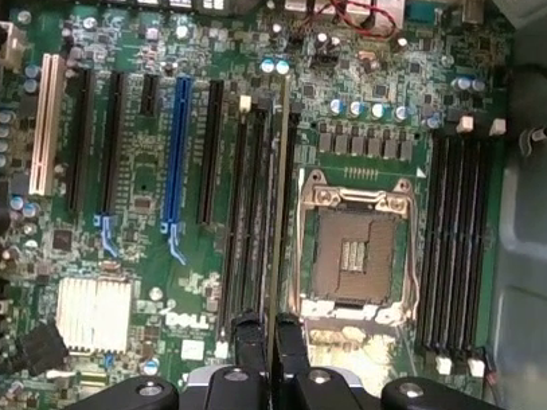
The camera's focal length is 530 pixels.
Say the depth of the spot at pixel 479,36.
Estimated at 0.35 m.
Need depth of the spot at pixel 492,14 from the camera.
About 0.34 m from the camera.
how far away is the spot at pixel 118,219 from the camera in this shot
The camera is 0.32 m from the spot at pixel 118,219.
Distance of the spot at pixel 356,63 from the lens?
0.34 m.
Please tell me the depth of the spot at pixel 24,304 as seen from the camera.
It's 0.32 m away.
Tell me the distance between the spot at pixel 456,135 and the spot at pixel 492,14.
Somewhere around 0.08 m.
